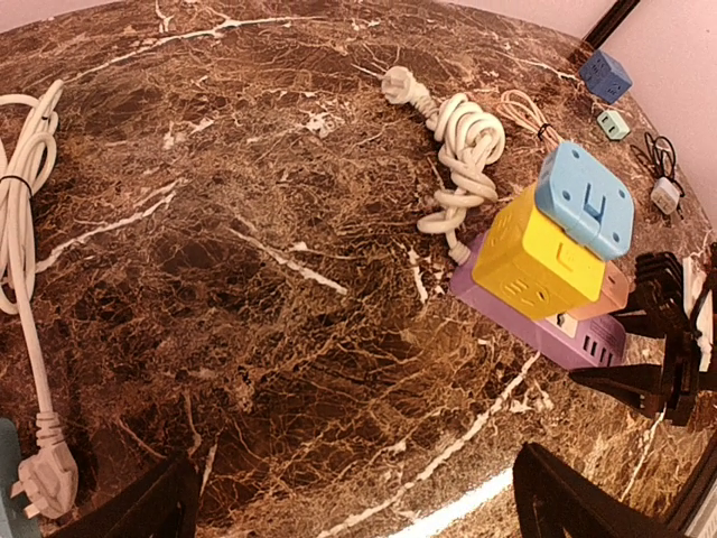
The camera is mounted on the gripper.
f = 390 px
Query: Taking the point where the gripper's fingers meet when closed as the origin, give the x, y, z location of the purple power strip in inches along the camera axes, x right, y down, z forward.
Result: [7.4, 0.1, 6.3]
